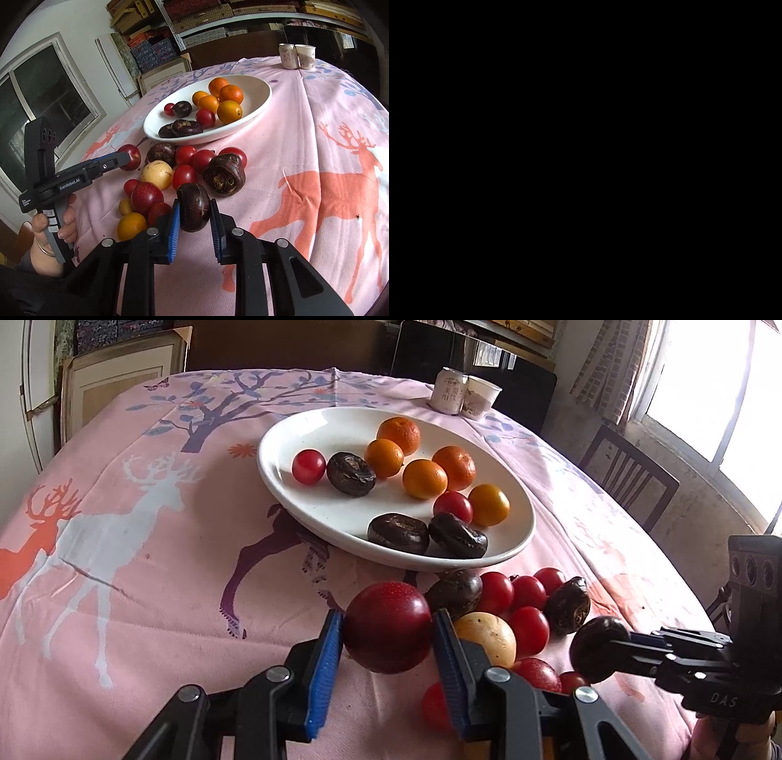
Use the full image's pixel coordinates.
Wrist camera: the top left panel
the yellow fruit located at <156, 175> to the big chestnut located at <224, 175> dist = 8 cm
the big chestnut located at <224, 175> grasp width = 4 cm
the yellow fruit located at <156, 175> range from camera = 18 cm
